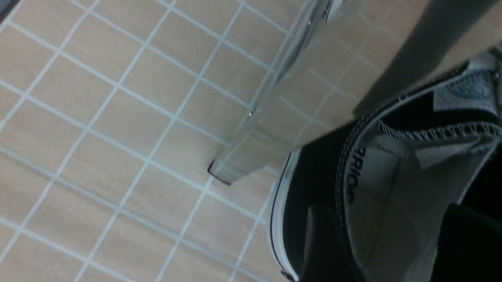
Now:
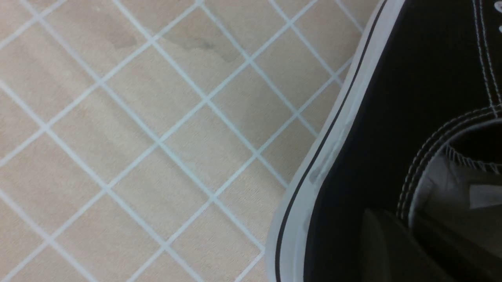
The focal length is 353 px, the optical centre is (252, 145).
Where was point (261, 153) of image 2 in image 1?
out of view
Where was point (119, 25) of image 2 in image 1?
out of view
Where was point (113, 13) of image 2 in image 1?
out of view
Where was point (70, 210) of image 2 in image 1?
out of view
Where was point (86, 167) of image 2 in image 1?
out of view
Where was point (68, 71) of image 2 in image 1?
out of view
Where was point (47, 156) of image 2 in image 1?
out of view
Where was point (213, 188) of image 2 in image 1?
out of view
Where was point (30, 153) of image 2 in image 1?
out of view
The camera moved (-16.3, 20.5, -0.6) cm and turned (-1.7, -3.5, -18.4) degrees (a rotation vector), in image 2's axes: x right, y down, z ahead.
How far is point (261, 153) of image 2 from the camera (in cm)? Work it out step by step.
Same point in image 1: out of view, so can't triangulate
Depth by eye ≈ 23.4 cm
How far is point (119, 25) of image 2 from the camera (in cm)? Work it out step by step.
Same point in image 1: out of view, so can't triangulate
Depth by eye ≈ 21.6 cm
